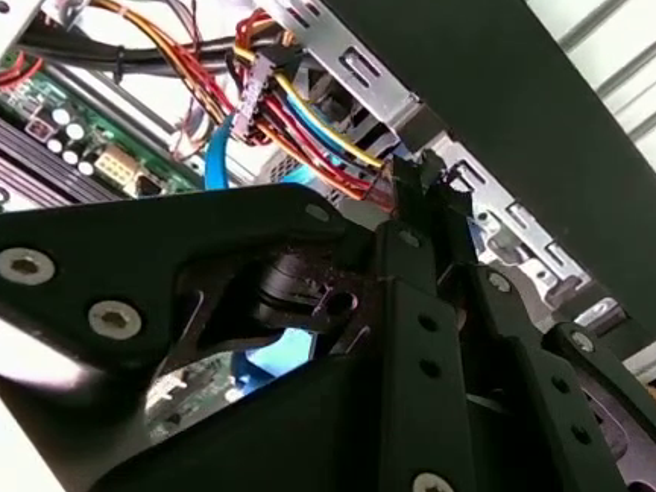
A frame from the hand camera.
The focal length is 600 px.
(1) How far into the scene is the spot at 76,418, counting from the camera?
Solution: 7.2 cm
(2) What distance is there between the spot at 315,453 and the spot at 397,394?
Solution: 1.2 cm
(3) Which is closer to where the photo was taken from, the spot at 330,234 or the spot at 315,453?
Solution: the spot at 315,453
(4) The spot at 334,69 is how far from the camera?
Solution: 16.2 cm
(5) Estimate how far from the lens the spot at 397,394 is.
Solution: 7.5 cm
(6) What's the distance from my viewpoint to the spot at 26,231?
Solution: 7.7 cm
